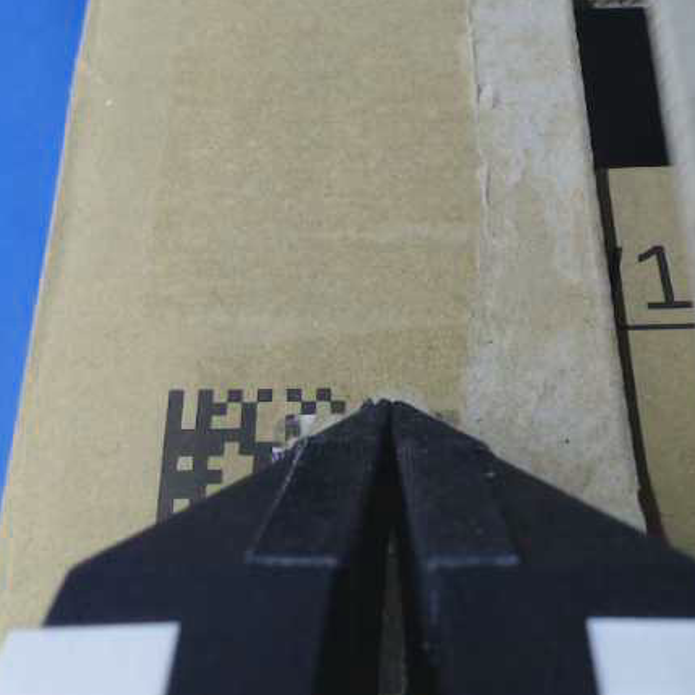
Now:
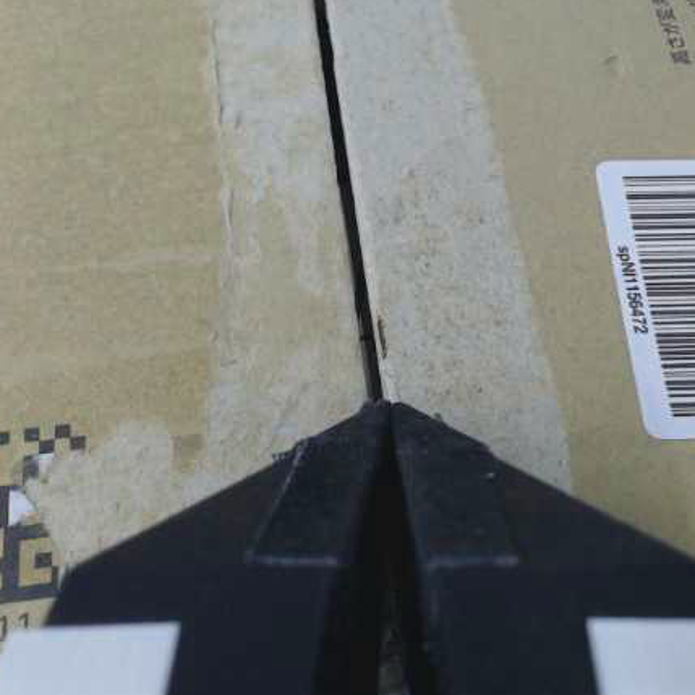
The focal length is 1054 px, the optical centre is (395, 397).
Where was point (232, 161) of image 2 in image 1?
[489, 141]
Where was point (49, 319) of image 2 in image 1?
[309, 284]
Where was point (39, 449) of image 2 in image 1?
[301, 410]
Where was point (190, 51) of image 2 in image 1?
[447, 28]
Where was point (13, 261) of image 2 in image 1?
[275, 224]
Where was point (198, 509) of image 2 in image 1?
on the gripper
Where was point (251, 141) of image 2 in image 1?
[508, 123]
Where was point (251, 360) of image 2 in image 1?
[508, 341]
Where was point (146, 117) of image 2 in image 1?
[404, 91]
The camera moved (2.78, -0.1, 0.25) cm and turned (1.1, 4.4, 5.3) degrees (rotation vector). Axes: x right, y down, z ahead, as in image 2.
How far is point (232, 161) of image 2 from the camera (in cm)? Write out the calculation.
In image 1: (489, 141)
Lens distortion: small
Without the rotation = (489, 141) rotated by (-1.1, -4.4, -5.3) degrees = (385, 159)
Shift in x = 385 - 232 = 153 px
Pixels from centre = 385 - 395 = -10 px
Depth = (focal length * move right - pixels from centre * move ahead) / shift = (1054 * 2.78 - (-10) * 0.25) / 153 = (2930.12 - (-2.5)) / 153 = 2932.62 / 153 = 19.2 cm
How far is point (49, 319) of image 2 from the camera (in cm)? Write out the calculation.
In image 1: (309, 284)
Lens distortion: small
Without the rotation = (309, 284) rotated by (-1.1, -4.4, -5.3) degrees = (218, 316)
Shift in x = 218 - 49 = 169 px
Pixels from centre = 218 - 395 = -177 px
Depth = (focal length * move right - pixels from centre * move ahead) / shift = (1054 * 2.78 - (-177) * 0.25) / 169 = (2930.12 - (-44.25)) / 169 = 2974.37 / 169 = 17.6 cm
